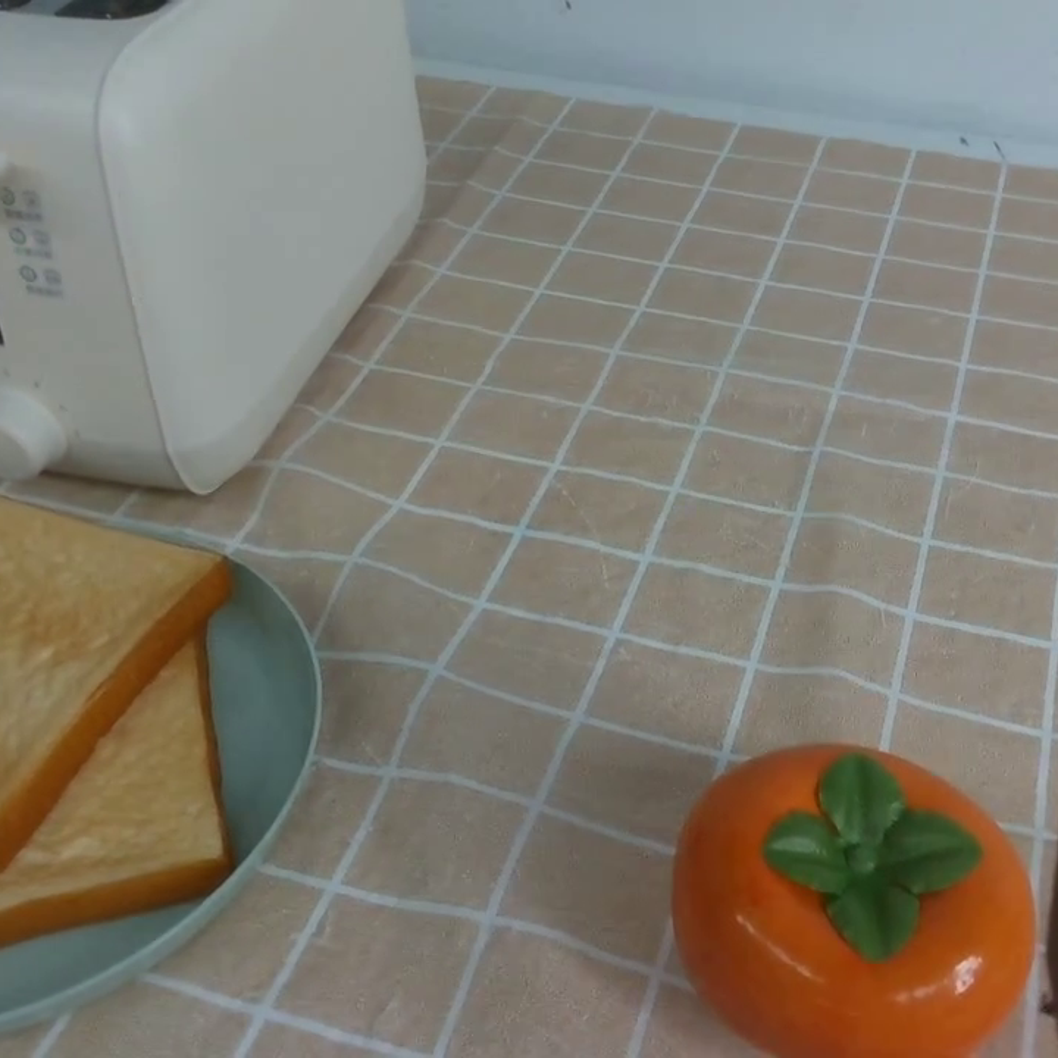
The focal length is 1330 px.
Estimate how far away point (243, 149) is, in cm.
45.5
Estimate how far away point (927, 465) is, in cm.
53.1
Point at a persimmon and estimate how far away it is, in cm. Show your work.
Pixel: (854, 894)
Endpoints: (673, 901), (1032, 901)
Size in the image = 1032 - 673 = 359 px
True size ≈ 8.7 cm
Depth = focal length * true size / size in the image = 1330 * 8.7 / 359 = 32.2 cm
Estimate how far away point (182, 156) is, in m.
0.42
